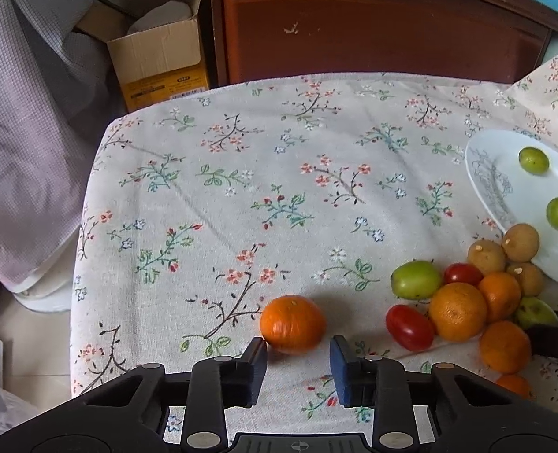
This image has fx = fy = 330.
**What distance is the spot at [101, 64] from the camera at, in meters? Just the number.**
0.367

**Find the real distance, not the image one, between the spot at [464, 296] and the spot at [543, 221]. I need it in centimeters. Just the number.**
15.7

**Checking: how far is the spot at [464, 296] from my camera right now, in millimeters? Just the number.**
158

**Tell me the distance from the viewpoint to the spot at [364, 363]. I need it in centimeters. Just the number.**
10.2

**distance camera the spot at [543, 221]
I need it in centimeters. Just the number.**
22.6

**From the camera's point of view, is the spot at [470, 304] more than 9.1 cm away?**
yes

